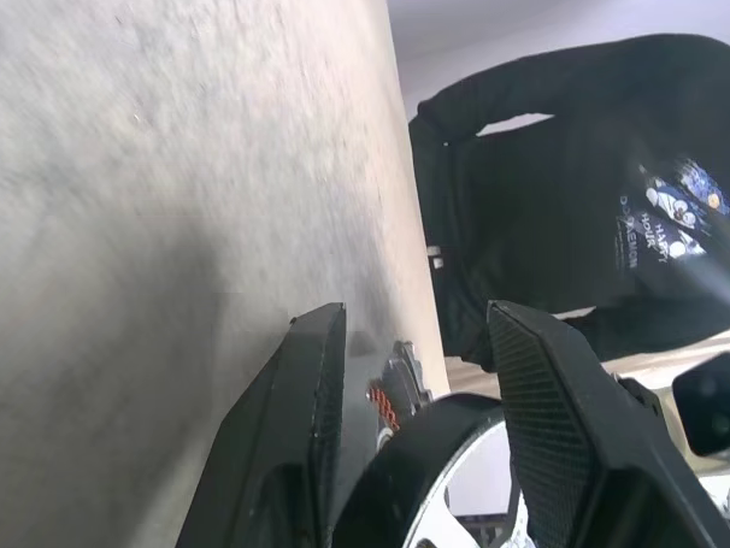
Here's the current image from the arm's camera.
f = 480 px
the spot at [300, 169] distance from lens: 0.156 meters.
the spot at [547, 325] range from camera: 0.080 meters.
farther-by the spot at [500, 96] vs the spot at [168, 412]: 0.743 meters.
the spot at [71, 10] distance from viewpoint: 0.074 meters.
